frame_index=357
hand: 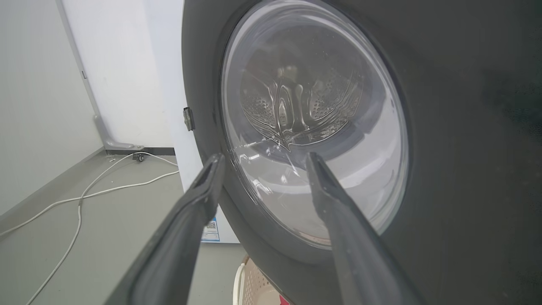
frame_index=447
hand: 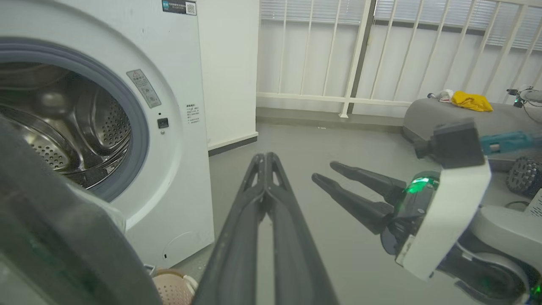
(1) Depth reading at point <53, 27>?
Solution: Approx. 12.0 in.
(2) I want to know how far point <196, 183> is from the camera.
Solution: Approx. 22.8 in.
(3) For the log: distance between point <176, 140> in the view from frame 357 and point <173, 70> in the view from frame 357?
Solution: Approx. 6.2 in.
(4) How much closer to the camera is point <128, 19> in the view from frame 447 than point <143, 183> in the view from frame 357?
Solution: 24.6 in.
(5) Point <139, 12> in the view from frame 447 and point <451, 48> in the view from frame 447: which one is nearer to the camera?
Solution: Point <139, 12> in the view from frame 447.
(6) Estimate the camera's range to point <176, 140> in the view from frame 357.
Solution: Approx. 19.0 in.
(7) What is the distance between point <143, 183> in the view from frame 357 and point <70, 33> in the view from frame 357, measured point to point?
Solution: Approx. 30.0 in.
